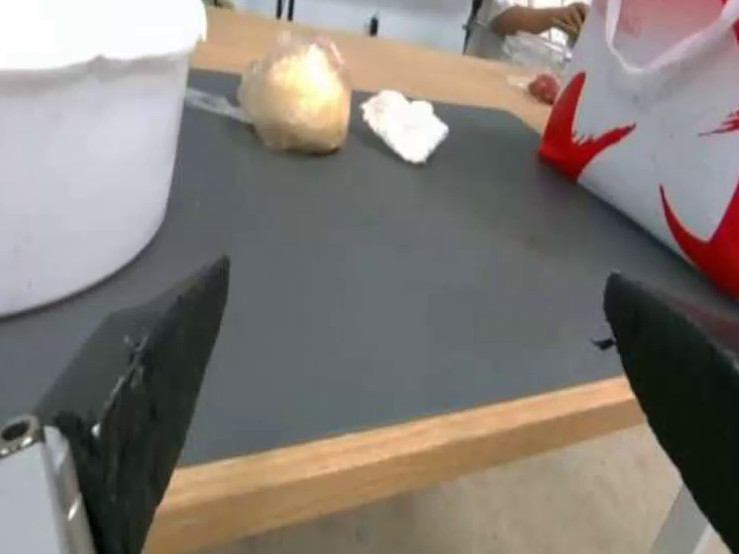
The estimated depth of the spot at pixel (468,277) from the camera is 34 cm.
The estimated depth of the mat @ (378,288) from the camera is 30 cm.
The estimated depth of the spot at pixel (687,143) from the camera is 39 cm.
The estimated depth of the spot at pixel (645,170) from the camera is 44 cm.
